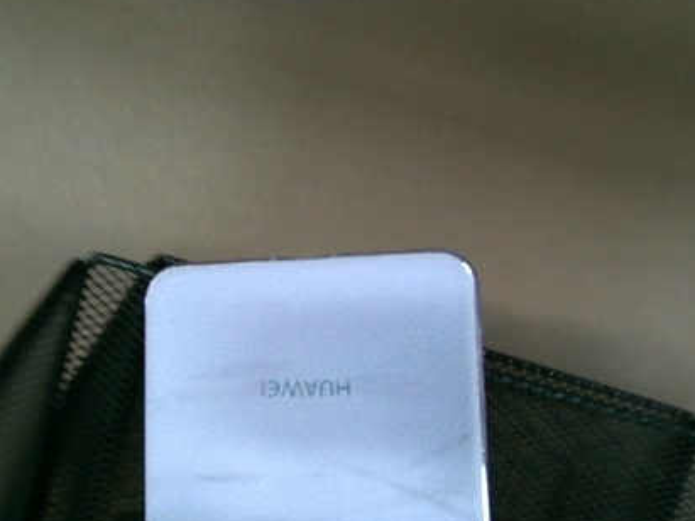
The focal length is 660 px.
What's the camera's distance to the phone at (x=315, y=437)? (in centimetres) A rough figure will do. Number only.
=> 14
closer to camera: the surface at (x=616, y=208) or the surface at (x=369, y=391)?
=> surface at (x=369, y=391)
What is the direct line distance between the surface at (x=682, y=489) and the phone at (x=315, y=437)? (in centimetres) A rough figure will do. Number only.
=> 22
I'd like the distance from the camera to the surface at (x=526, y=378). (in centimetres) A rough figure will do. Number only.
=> 27
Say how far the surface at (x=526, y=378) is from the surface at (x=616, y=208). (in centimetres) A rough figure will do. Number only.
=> 8
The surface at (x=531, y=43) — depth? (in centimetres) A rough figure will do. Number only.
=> 28
